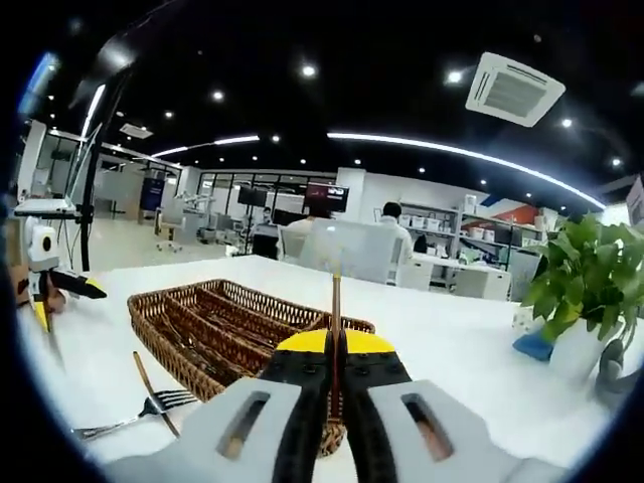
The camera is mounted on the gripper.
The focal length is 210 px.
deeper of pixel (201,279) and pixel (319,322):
Pixel (201,279)
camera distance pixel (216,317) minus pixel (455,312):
-316mm
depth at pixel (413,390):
53mm
